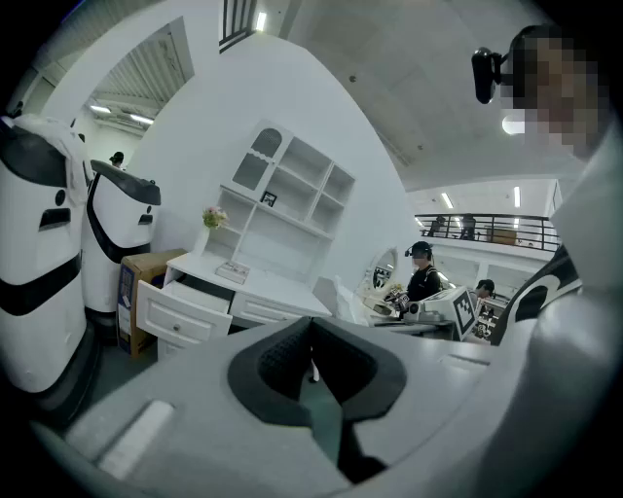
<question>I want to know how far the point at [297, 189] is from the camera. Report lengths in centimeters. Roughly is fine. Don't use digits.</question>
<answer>one hundred thirty-seven centimetres</answer>
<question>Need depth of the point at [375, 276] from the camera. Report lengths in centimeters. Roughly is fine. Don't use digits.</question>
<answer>one hundred ninety-eight centimetres</answer>
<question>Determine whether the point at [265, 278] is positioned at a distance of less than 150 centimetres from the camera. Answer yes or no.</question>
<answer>yes</answer>
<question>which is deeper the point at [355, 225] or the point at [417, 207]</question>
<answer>the point at [417, 207]</answer>
